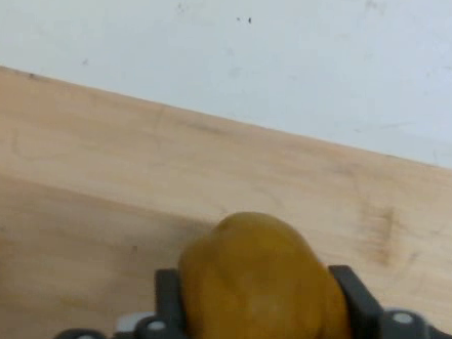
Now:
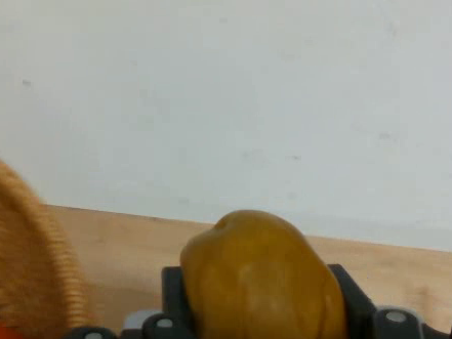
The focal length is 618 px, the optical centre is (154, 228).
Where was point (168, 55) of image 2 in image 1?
out of view
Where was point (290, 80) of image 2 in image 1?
out of view
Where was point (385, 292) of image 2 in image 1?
[336, 210]
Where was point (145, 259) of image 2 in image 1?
[10, 130]
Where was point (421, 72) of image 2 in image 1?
out of view
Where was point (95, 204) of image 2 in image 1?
out of view
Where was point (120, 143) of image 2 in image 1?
out of view
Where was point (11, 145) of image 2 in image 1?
out of view
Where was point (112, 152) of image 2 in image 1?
out of view
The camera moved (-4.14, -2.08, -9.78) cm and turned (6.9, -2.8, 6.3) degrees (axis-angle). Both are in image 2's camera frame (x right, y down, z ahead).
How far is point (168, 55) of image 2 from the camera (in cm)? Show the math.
Same point in image 1: out of view, so can't triangulate
Estimated depth ≈ 42.5 cm
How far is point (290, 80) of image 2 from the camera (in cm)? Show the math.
Same point in image 1: out of view, so can't triangulate
Estimated depth ≈ 40.9 cm
